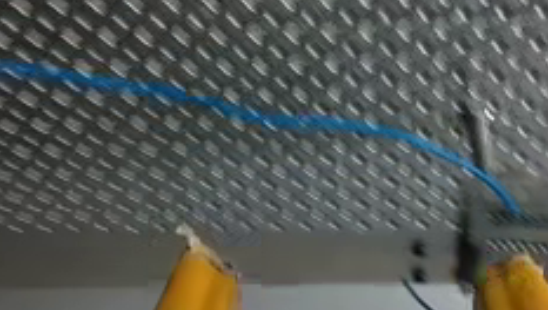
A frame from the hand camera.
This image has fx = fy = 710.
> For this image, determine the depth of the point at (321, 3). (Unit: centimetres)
The range from the camera to the point at (321, 3) is 36.9 centimetres.
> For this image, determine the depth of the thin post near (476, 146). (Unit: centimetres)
The range from the camera to the thin post near (476, 146) is 40.9 centimetres.
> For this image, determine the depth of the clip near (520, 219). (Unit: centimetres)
The range from the camera to the clip near (520, 219) is 29.0 centimetres.
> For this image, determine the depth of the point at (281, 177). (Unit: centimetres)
The range from the camera to the point at (281, 177) is 45.6 centimetres.
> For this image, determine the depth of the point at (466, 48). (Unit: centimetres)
The range from the camera to the point at (466, 48) is 37.7 centimetres.
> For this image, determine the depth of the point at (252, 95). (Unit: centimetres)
The range from the camera to the point at (252, 95) is 41.4 centimetres.
